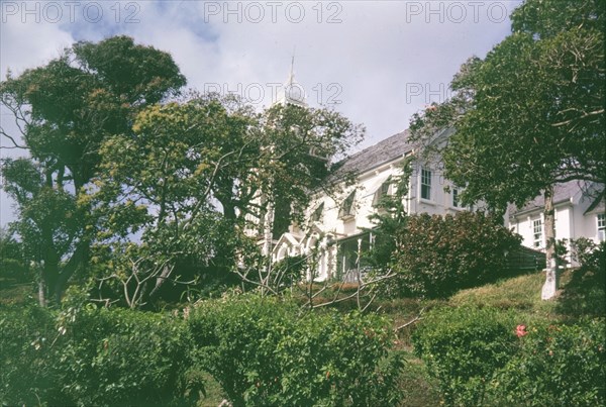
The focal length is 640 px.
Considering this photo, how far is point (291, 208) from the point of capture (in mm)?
26000

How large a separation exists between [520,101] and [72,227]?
18.6 m

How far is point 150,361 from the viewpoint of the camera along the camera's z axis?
824 centimetres

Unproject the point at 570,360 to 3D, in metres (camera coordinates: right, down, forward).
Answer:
(3.17, 1.86, 7.54)

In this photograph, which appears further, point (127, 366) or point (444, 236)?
point (444, 236)

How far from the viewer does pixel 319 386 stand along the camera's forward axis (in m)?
7.47

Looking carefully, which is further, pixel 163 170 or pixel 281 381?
pixel 163 170

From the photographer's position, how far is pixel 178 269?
24.8 meters

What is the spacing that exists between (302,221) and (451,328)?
16.1 meters

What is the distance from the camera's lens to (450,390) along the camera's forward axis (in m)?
8.52

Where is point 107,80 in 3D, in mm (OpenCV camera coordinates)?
(-9579, -6039, 31156)

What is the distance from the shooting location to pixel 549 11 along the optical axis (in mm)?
15359

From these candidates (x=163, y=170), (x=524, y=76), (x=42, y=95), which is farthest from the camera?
(x=42, y=95)

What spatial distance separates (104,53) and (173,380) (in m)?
25.3

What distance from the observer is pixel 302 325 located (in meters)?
7.96

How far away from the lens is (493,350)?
8.31 metres

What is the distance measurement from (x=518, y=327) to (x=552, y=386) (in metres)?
1.06

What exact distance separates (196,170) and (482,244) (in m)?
10.2

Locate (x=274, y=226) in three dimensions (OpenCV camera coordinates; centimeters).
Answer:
(-101, 81, 2225)

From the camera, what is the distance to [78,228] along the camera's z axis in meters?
25.9

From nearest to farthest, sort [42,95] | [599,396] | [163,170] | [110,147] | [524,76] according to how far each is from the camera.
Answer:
1. [599,396]
2. [524,76]
3. [163,170]
4. [110,147]
5. [42,95]

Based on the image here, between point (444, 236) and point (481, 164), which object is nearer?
point (481, 164)

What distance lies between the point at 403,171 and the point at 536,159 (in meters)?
12.7
